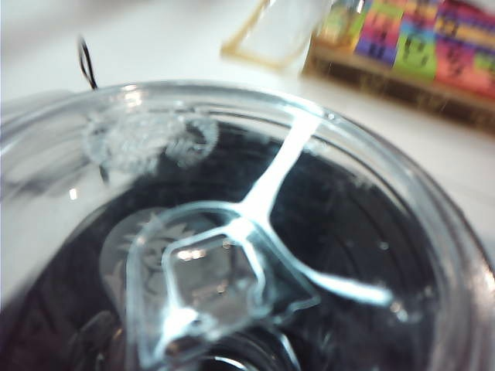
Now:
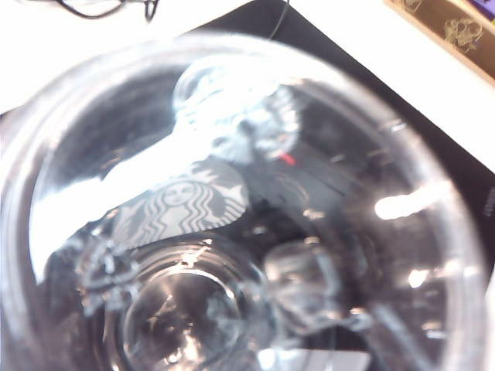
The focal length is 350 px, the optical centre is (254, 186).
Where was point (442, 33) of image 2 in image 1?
[358, 83]
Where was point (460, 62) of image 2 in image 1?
[382, 102]
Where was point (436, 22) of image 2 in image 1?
[350, 76]
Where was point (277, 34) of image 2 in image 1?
hidden
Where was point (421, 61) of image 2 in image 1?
[347, 115]
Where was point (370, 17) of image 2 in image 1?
[292, 91]
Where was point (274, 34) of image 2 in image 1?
hidden
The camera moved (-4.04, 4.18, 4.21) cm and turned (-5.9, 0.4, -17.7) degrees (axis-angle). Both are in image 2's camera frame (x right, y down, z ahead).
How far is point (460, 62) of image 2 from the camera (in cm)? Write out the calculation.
Match in image 1: (382, 102)
Lens distortion: small
With the camera's turn undone = (382, 102) rotated by (5.9, -0.4, 17.7) degrees = (408, 108)
Shift in x = 408 − 460 = -52 px
Pixels from centre = 408 − 254 = 154 px
Depth = (focal length × move right − pixels from centre × move ahead) ÷ shift = (350 × (-4.04) − 154 × 4.21) ÷ (-52) = (-1414 − 648.34) ÷ (-52) = -2062.34 ÷ (-52) = 39.7 cm
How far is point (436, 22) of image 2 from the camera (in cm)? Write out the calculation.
Match in image 1: (350, 76)
Lens distortion: small
With the camera's turn undone = (350, 76) rotated by (5.9, -0.4, 17.7) degrees = (386, 72)
Shift in x = 386 − 436 = -50 px
Pixels from centre = 386 − 254 = 132 px
Depth = (focal length × move right − pixels from centre × move ahead) ÷ shift = (350 × (-4.04) − 132 × 4.21) ÷ (-50) = (-1414 − 555.72) ÷ (-50) = -1969.72 ÷ (-50) = 39.4 cm
